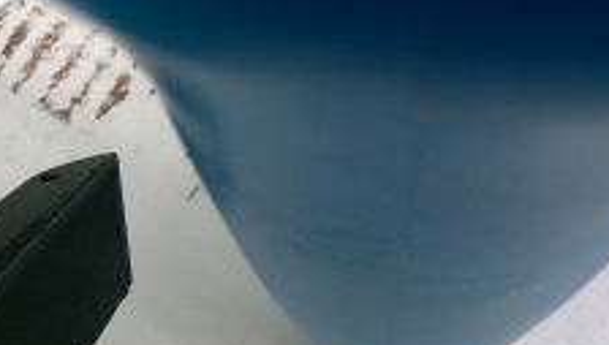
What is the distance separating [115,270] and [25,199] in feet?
0.067

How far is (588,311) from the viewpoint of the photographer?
154mm

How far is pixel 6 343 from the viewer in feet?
0.224

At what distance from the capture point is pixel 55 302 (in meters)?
0.079

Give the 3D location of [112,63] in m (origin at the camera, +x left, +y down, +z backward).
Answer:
(0.063, -0.036, -0.199)

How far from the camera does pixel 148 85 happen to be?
194 mm

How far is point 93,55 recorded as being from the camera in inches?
7.91

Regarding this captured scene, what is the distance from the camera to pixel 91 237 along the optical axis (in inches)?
3.49

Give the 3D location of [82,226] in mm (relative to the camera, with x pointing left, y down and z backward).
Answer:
(31, 8, -86)

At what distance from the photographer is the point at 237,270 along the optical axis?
17.0 centimetres

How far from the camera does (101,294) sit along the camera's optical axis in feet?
0.303

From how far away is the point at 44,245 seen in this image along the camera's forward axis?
76 millimetres

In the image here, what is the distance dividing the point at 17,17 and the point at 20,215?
0.158m

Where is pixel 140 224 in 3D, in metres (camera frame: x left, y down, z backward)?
(0.048, 0.015, -0.178)

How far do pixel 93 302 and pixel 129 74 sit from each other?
0.399 feet
